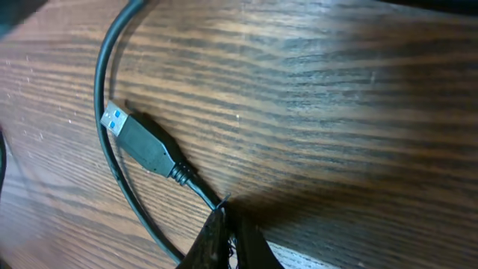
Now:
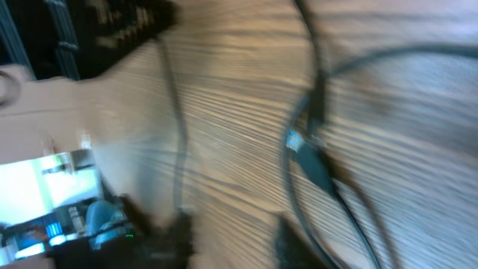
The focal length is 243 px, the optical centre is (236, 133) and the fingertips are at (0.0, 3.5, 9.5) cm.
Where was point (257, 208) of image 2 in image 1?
[99, 211]
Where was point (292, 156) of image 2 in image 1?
[115, 141]
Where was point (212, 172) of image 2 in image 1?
[45, 175]
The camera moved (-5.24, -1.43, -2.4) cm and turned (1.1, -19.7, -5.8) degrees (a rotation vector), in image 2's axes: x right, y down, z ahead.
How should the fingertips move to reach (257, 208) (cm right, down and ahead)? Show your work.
In image 1: (99, 211)
Lens distortion: small
Without the rotation = (99, 211) rotated by (-1.1, 19.7, 5.8) degrees = (188, 198)
Shift in x = 188 - 257 = -69 px
Pixels from centre = 188 - 236 = -48 px
Depth = (focal length * move right - pixels from centre * move ahead) / shift = (243 * (-5.24) - (-48) * (-2.4)) / (-69) = (-1273.32 - 115.2) / (-69) = -1388.52 / (-69) = 20.1 cm
Right of the camera = (x - centre x) * depth / focal length = (257 - 236) * 20.1 / 243 = 1.7 cm
Down from the camera = (y - centre y) * depth / focal length = (208 - 133) * 20.1 / 243 = 6.2 cm
Offset = (right, down, depth) - fingertips = (1.7, 6.2, 20.1) - (0.0, 3.5, 9.5) = (1.7, 2.7, 10.6) cm
Between the fingers? no
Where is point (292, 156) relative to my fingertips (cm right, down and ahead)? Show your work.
In image 1: (115, 141)
Lens distortion: small
Without the rotation = (115, 141) rotated by (-1.1, 19.7, 5.8) degrees = (207, 138)
Shift in x = 207 - 292 = -85 px
Pixels from centre = 207 - 236 = -29 px
Depth = (focal length * move right - pixels from centre * move ahead) / shift = (243 * (-5.24) - (-29) * (-2.4)) / (-85) = (-1273.32 - 69.6) / (-85) = -1342.92 / (-85) = 15.8 cm
Right of the camera = (x - centre x) * depth / focal length = (292 - 236) * 15.8 / 243 = 3.6 cm
Down from the camera = (y - centre y) * depth / focal length = (156 - 133) * 15.8 / 243 = 1.5 cm
Offset = (right, down, depth) - fingertips = (3.6, 1.5, 15.8) - (0.0, 3.5, 9.5) = (3.6, -2.0, 6.3) cm
Between the fingers? no
